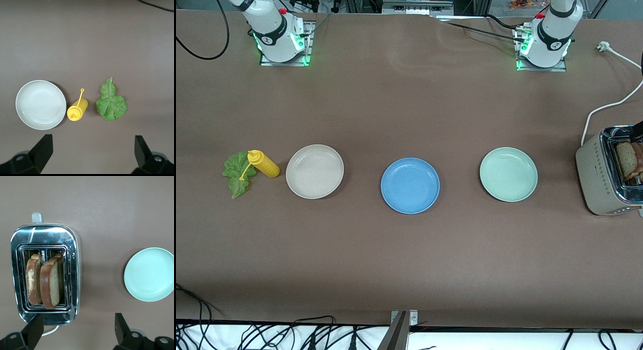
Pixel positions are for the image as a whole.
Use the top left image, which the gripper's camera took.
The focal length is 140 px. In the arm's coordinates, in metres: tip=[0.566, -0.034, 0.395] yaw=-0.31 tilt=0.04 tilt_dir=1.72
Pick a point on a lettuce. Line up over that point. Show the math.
Lettuce: at (111, 102)
Spot straight below the gripper: (102, 95)
Error right in the picture: about 0.036 m
Error up in the picture: about -0.028 m
Picture right, in the arm's axes = (cos(yaw), sin(yaw)) = (cos(-0.31), sin(-0.31)) = (0.952, -0.305)
Picture up, in the arm's axes = (-sin(yaw), cos(yaw)) = (0.305, 0.952)
Move = error right * picture right + error up * picture up = 0.036 * (0.952, -0.305) + (-0.028) * (0.305, 0.952) = (0.026, -0.038) m
Target = tip + move = (0.566, -0.034) + (0.026, -0.038) = (0.592, -0.072) m
Distance to move = sqrt(0.026^2 + (-0.038)^2) = 0.046 m
Lined up already (within 0.02 m)? 0.046 >= 0.02, so no
